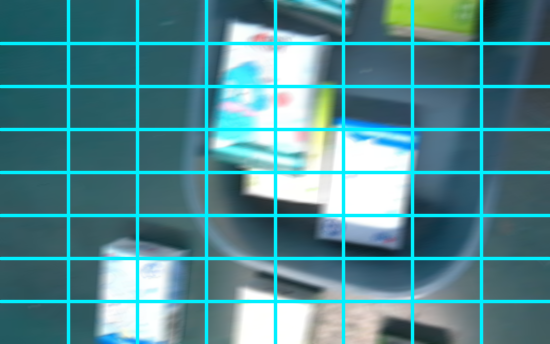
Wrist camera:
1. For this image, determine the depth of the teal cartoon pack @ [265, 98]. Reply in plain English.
The camera is separated from the teal cartoon pack @ [265, 98] by 7.8 in.
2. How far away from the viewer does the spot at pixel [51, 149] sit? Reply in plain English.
In this image, the depth of the spot at pixel [51, 149] is roughly 12.4 in.
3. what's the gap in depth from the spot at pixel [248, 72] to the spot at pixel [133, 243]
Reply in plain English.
Relative to the spot at pixel [248, 72], the spot at pixel [133, 243] is further back by 3.2 in.
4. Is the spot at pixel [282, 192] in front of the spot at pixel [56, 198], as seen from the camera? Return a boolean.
true
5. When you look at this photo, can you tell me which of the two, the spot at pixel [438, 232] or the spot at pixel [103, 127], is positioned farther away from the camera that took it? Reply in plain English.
Measured from the camera, the farther of the spot at pixel [438, 232] and the spot at pixel [103, 127] is the spot at pixel [103, 127].
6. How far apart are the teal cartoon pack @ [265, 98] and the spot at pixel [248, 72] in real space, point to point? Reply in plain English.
In the real scene, the teal cartoon pack @ [265, 98] and the spot at pixel [248, 72] are separated by 0.6 in, point to point.
